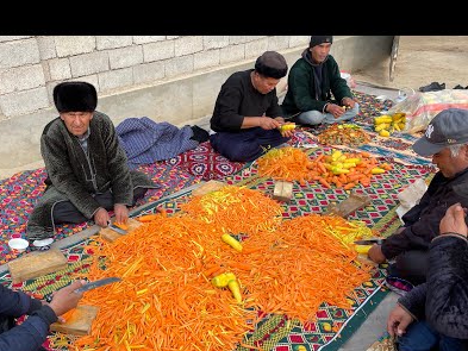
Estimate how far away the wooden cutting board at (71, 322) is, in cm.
270.3
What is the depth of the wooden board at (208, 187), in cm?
444.1
